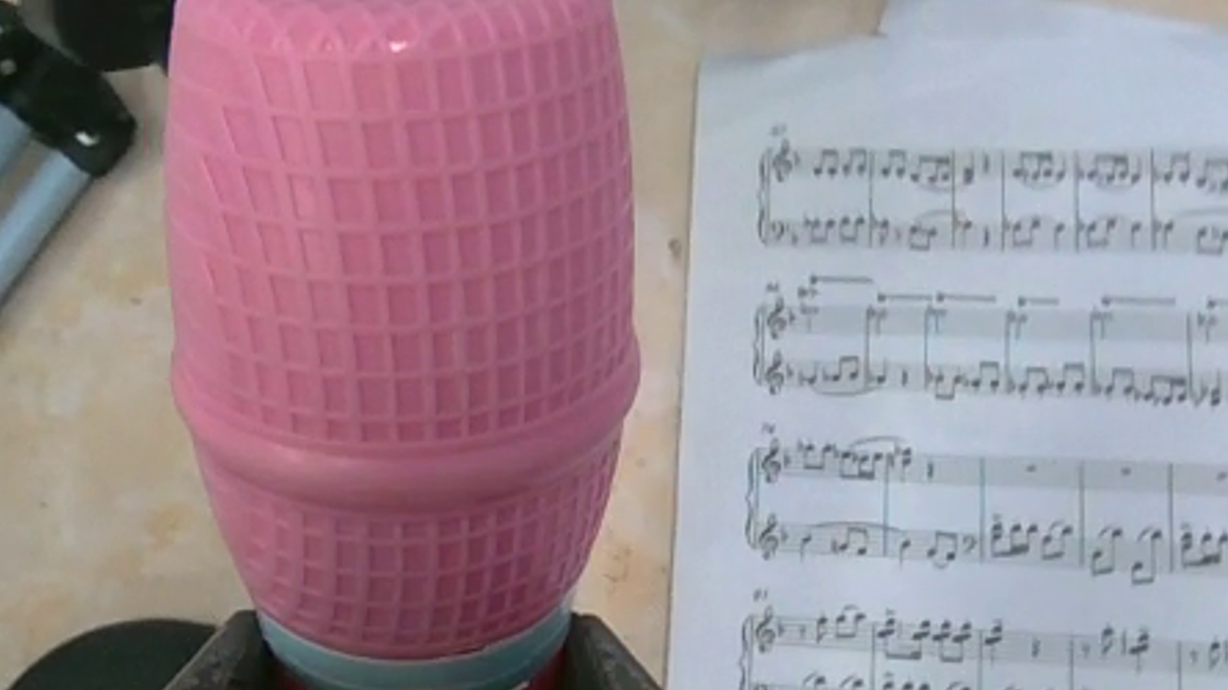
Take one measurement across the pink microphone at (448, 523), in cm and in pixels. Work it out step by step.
Actual span ≈ 3.6 cm
Edge pixels: (225, 534), (600, 517)
Apparent span = sqrt((600 - 225)^2 + (534 - 517)^2) = 375 px
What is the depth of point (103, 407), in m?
0.37
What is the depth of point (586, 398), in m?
0.11
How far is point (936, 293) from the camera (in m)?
0.32
